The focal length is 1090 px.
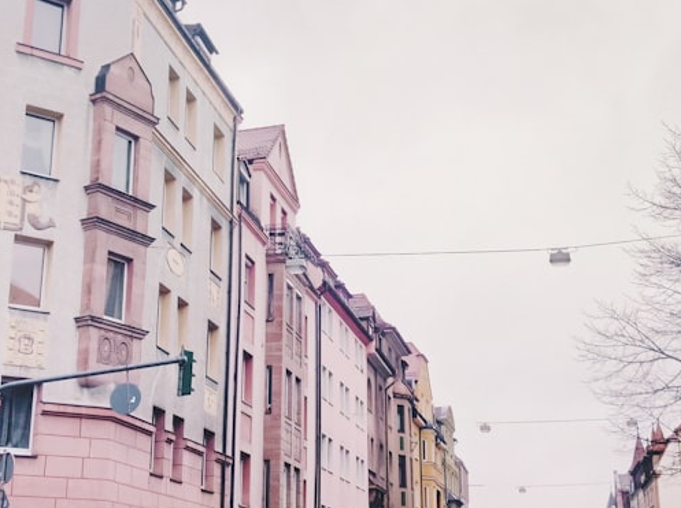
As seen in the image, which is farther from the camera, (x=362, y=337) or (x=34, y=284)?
(x=362, y=337)

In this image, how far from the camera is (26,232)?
1118 inches

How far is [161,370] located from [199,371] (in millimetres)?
4125

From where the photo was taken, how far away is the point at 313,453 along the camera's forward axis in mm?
52000

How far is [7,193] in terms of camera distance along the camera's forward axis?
28.2 meters

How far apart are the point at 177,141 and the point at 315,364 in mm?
21651

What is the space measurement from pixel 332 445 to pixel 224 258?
21.2m

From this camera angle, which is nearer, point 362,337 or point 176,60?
point 176,60

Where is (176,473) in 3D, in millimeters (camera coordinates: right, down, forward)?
(-4926, 6586, 33045)

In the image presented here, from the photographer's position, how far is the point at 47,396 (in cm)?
2763

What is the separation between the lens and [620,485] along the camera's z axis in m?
22.4

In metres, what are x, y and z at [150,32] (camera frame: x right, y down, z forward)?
(-5.61, -6.55, 32.55)

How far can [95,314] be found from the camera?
2857 cm

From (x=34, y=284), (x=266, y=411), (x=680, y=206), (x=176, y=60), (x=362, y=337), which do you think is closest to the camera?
(x=680, y=206)

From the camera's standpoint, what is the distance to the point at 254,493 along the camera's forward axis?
42.3 m

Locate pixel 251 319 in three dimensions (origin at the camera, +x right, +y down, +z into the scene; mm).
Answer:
(-3549, 2633, 43917)

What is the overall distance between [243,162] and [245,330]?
23.8 ft

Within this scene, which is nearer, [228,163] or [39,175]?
[39,175]

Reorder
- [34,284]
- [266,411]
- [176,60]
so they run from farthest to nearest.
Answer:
[266,411] > [176,60] > [34,284]

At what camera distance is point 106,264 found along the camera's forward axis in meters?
29.3

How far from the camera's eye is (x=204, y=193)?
121 feet

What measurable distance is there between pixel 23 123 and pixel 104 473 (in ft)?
30.5

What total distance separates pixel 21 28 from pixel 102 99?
8.98 feet
